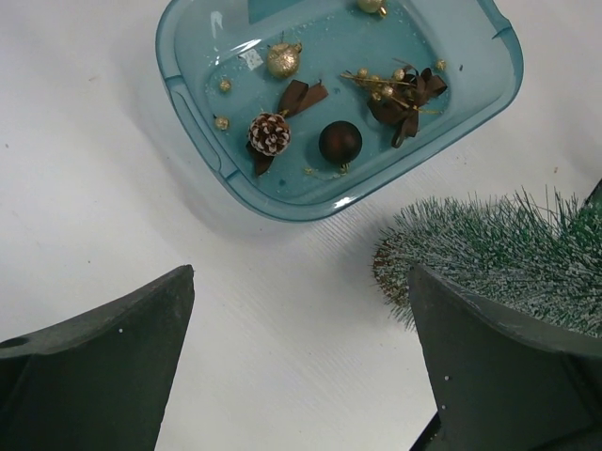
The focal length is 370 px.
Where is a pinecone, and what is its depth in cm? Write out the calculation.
Position in the image: (268, 131)
Edges: (248, 134), (290, 134)
Size in the image = 290 - 248 = 42 px
True size: about 4.3 cm
Distance = focal length * true size / size in the image = 370 * 4.3 / 42 = 37.9 cm
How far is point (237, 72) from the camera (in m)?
0.417
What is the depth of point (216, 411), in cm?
36.0
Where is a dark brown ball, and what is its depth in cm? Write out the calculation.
Position in the image: (341, 136)
Edges: (340, 121), (340, 164)
Size in the image = 164 - 121 = 43 px
True size: about 4.5 cm
Distance = focal length * true size / size in the image = 370 * 4.5 / 43 = 38.7 cm
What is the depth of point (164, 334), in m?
0.117
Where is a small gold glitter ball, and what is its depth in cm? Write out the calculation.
Position in the image: (283, 55)
Edges: (284, 43), (284, 78)
Size in the image = 78 - 43 = 35 px
True size: about 3.7 cm
Distance = focal length * true size / size in the image = 370 * 3.7 / 35 = 39.1 cm
